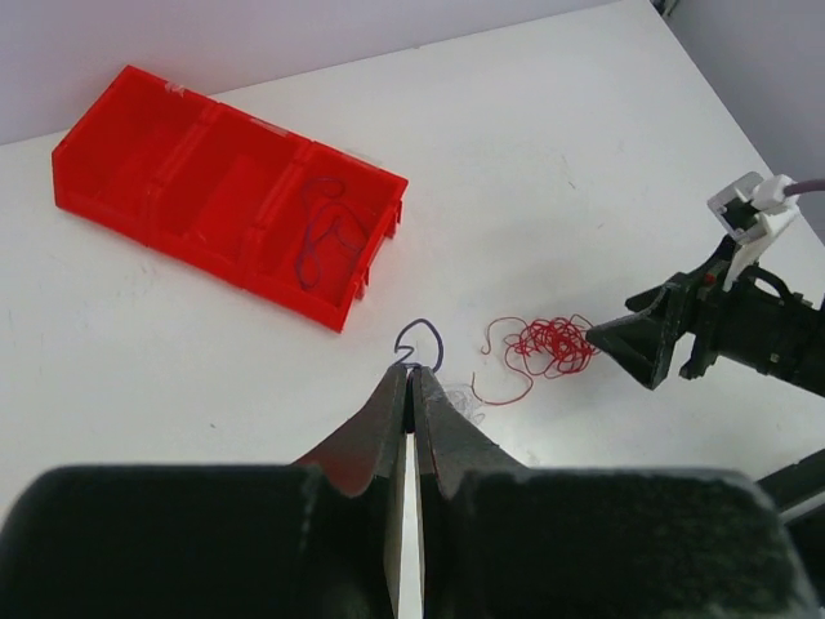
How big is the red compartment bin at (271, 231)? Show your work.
True size: about 36.2 cm
Edges: (77, 123), (374, 256)
Size in pixels = sqrt((374 - 77)^2 + (256 - 123)^2) = 325 px
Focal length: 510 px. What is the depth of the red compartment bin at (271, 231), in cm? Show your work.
Distance = focal length * true size / size in pixels = 510 * 36.2 / 325 = 56.8 cm
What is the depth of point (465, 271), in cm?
61.5
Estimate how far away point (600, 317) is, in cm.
60.8
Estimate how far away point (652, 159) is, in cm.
69.8
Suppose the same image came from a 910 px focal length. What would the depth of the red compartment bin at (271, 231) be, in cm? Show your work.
Distance = focal length * true size / size in pixels = 910 * 36.2 / 325 = 101.4 cm
